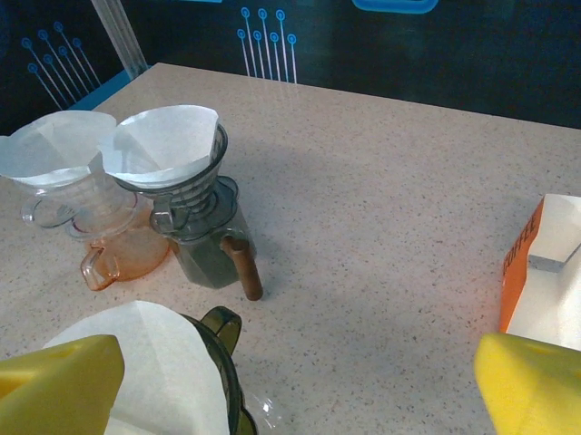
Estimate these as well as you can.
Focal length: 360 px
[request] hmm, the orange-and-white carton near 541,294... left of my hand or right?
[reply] right
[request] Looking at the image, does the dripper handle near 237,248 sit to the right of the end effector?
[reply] no
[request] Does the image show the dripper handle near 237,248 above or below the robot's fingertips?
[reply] above
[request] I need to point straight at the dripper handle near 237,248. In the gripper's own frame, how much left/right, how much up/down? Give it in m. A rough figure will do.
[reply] left: 0.05m, down: 0.10m
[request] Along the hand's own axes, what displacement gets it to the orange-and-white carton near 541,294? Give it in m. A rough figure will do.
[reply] right: 0.26m, down: 0.16m, forward: 0.23m
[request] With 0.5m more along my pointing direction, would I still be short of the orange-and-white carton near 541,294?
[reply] no
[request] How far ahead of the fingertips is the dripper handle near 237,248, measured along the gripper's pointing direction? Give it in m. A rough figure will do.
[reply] 0.22m
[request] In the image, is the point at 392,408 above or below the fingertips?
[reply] below
